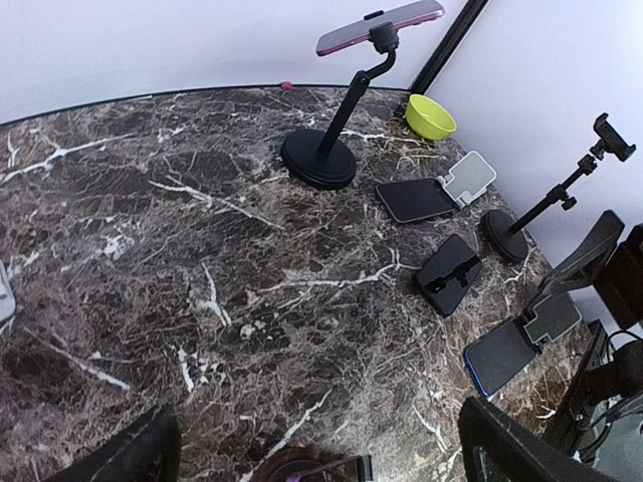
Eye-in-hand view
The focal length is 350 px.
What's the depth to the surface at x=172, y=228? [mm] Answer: About 346mm.
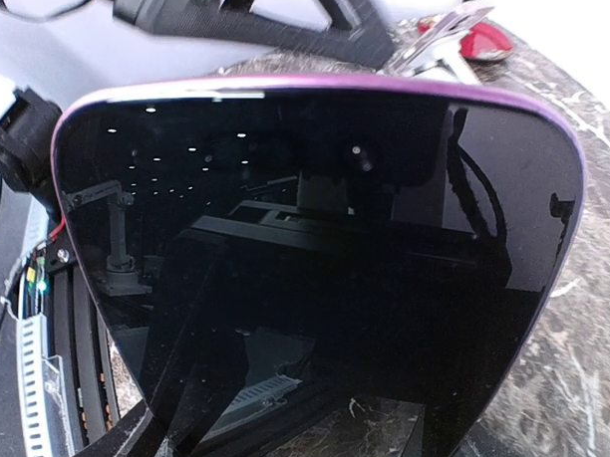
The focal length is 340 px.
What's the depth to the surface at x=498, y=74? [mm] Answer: About 401mm.
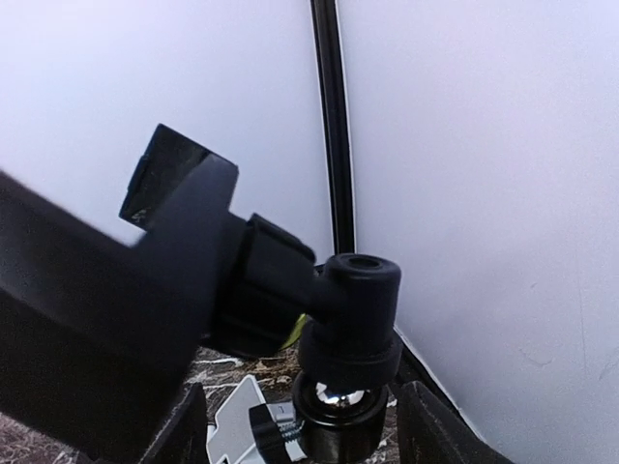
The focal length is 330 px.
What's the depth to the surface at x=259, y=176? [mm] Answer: About 517mm.
